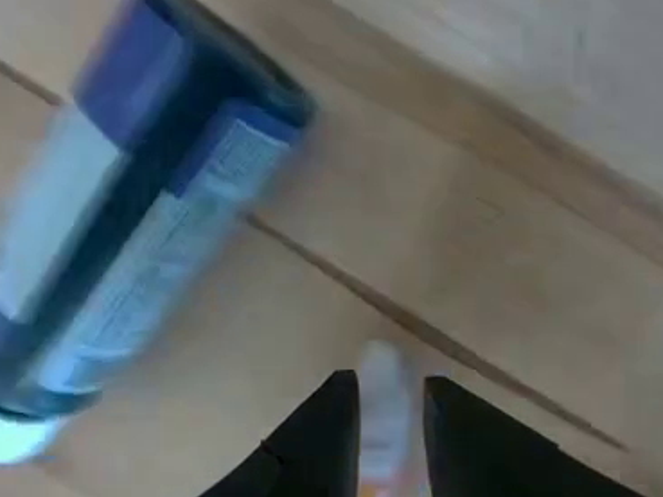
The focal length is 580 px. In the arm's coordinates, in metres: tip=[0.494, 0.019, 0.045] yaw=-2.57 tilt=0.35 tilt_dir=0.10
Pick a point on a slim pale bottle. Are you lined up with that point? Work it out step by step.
Slim pale bottle: pixel (376, 444)
Going straight down, the gripper lands at: (412, 366)
Error right in the image ≈ -0.008 m
Error up in the image ≈ -0.020 m
Image right, in the arm's axes = (cos(yaw), sin(yaw)) = (cos(-2.57), sin(-2.57)) = (-0.841, -0.541)
Image up, in the arm's axes = (-sin(yaw), cos(yaw)) = (0.541, -0.841)
Move = error right · image right + error up · image up = -0.008 · (-0.841, -0.541) + (-0.020) · (0.541, -0.841) = (-0.004, 0.021) m
Target = tip + move = (0.494, 0.019) + (-0.004, 0.021) = (0.490, 0.040) m
Length of the move = √((-0.004)² + 0.021²) = 0.021 m
Lined up (within 0.02 m)? 0.021 ≥ 0.02, so no
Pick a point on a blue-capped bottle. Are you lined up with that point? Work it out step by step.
Blue-capped bottle: pixel (108, 237)
Going straight down, the gripper lands at: (412, 366)
Error right in the image ≈ -0.042 m
Error up in the image ≈ 0.031 m
Image right, in the arm's axes = (cos(yaw), sin(yaw)) = (cos(-2.57), sin(-2.57)) = (-0.841, -0.541)
Image up, in the arm's axes = (-sin(yaw), cos(yaw)) = (0.541, -0.841)
Move = error right · image right + error up · image up = -0.042 · (-0.841, -0.541) + 0.031 · (0.541, -0.841) = (0.052, -0.003) m
Target = tip + move = (0.494, 0.019) + (0.052, -0.003) = (0.546, 0.016) m
Length of the move = √(0.052² + (-0.003)²) = 0.052 m
Lined up (within 0.02 m)? 0.052 ≥ 0.02, so no
